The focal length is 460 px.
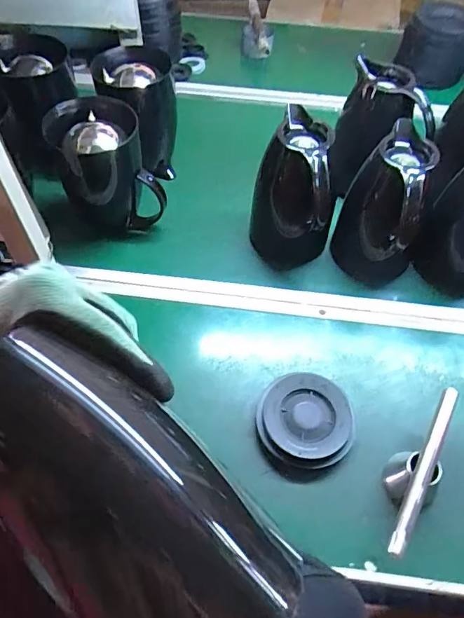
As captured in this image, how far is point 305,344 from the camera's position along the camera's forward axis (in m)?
0.66

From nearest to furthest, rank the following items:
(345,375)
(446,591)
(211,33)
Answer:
(446,591) < (345,375) < (211,33)

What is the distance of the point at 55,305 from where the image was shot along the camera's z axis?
0.24 metres

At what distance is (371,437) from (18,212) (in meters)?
0.52

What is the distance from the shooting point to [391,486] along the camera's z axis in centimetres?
54.6

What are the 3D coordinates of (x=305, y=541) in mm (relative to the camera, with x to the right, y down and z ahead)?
(82, 260, 517)

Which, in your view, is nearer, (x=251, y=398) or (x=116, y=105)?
(x=251, y=398)

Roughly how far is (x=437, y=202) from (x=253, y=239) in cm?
28.3

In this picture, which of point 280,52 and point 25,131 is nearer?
point 25,131

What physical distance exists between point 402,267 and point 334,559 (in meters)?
0.44

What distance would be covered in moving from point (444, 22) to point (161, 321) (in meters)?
0.82

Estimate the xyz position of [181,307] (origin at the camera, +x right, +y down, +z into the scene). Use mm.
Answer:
(-75, -2, 696)

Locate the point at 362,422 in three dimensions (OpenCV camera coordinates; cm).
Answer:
(16.7, 14.6, 59.5)

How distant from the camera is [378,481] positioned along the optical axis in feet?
1.84

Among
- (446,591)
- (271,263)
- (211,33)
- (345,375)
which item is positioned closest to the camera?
(446,591)

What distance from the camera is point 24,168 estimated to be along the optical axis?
687 mm

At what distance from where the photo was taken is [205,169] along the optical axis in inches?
34.17

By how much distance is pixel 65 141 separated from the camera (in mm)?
641

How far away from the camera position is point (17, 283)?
0.25 metres

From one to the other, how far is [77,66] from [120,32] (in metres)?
0.18

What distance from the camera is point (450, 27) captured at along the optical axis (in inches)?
36.55

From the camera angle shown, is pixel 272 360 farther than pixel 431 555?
Yes

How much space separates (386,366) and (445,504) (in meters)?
0.18
